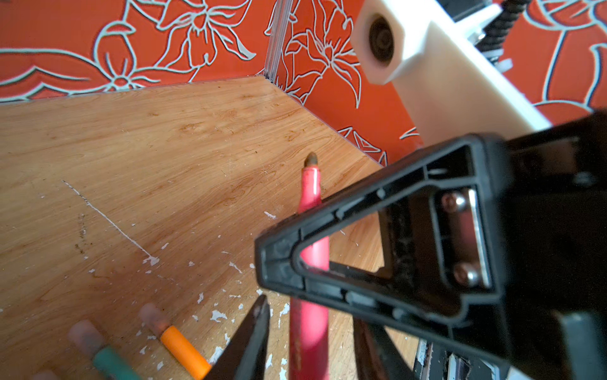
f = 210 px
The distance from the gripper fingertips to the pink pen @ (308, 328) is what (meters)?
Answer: 0.012 meters
